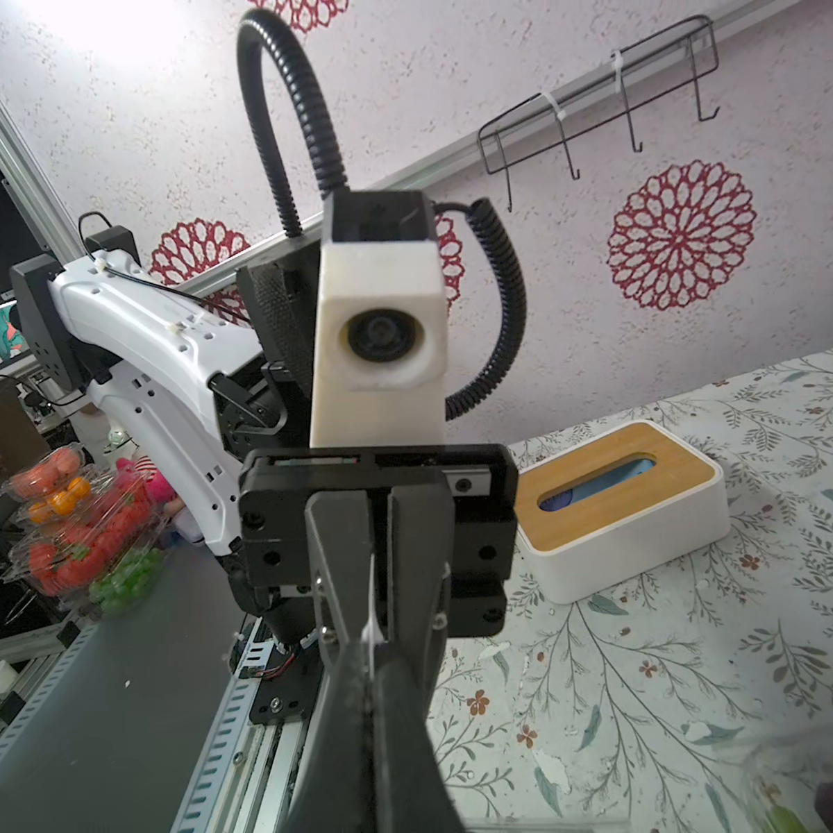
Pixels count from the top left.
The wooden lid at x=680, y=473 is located 42.8 cm from the end effector's fingertips.
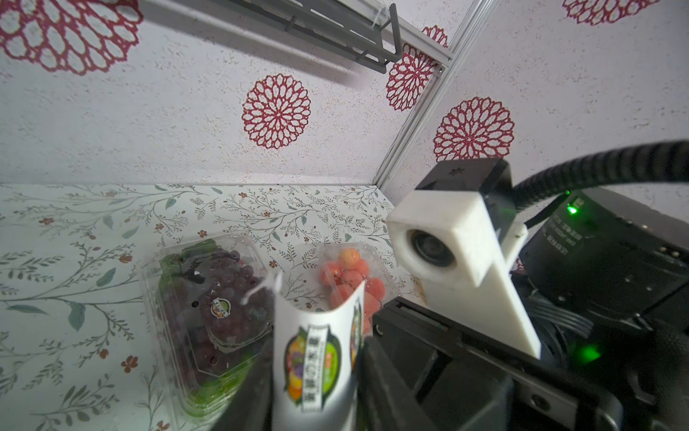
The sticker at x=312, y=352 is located 3.4 cm from the end effector's fingertips.
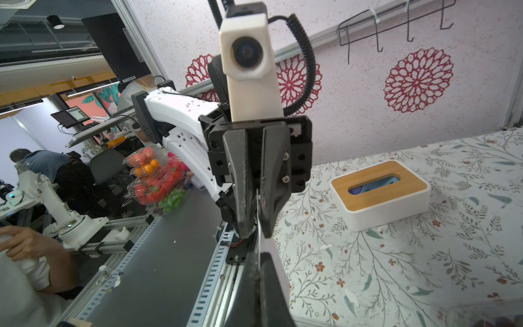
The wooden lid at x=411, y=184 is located 45.0 cm from the end effector's fingertips.
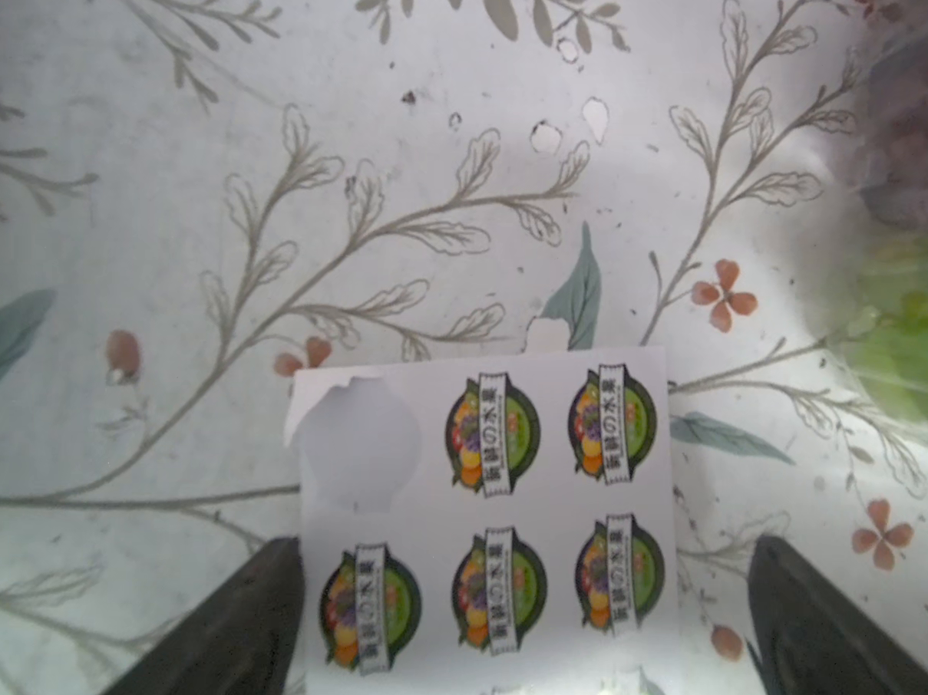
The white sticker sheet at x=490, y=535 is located 1.1 cm from the end effector's fingertips.
